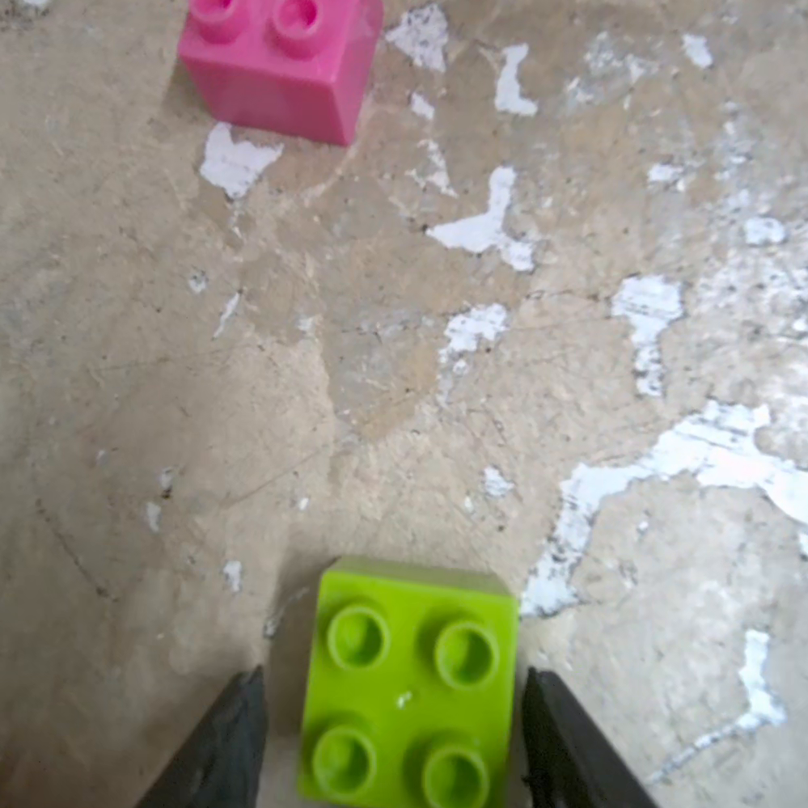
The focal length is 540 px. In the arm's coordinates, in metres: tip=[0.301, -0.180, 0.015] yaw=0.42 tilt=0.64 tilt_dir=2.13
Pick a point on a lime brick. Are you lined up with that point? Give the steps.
Lime brick: pixel (407, 693)
Going straight down, the gripper lands at: (401, 704)
Offset right in the image ≈ 0.002 m
Offset up in the image ≈ 0.007 m
Image right, in the arm's axes = (cos(yaw), sin(yaw)) = (cos(0.42), sin(0.42)) = (0.913, 0.408)
Image up, in the arm's axes = (-sin(yaw), cos(yaw)) = (-0.408, 0.913)
Move = offset right · image right + offset up · image up = 0.002 · (0.913, 0.408) + 0.007 · (-0.408, 0.913) = (-0.001, 0.007) m
Target = tip + move = (0.301, -0.180) + (-0.001, 0.007) = (0.300, -0.173) m
Distance to move = √((-0.001)² + 0.007²) = 0.007 m
Lined up (within 0.02 m)? 0.007 < 0.02, so yes
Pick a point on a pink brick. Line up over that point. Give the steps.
Pink brick: pixel (286, 29)
Going straight down, the gripper lands at: (401, 704)
Offset right in the image ≈ -0.019 m
Offset up in the image ≈ 0.110 m
Image right, in the arm's axes = (cos(yaw), sin(yaw)) = (cos(0.42), sin(0.42)) = (0.913, 0.408)
Image up, in the arm's axes = (-sin(yaw), cos(yaw)) = (-0.408, 0.913)
Move = offset right · image right + offset up · image up = -0.019 · (0.913, 0.408) + 0.110 · (-0.408, 0.913) = (-0.062, 0.093) m
Target = tip + move = (0.301, -0.180) + (-0.062, 0.093) = (0.239, -0.087) m
Distance to move = √((-0.062)² + 0.093²) = 0.112 m
Lined up before the move (within 0.02 m)? 0.112 ≥ 0.02, so no
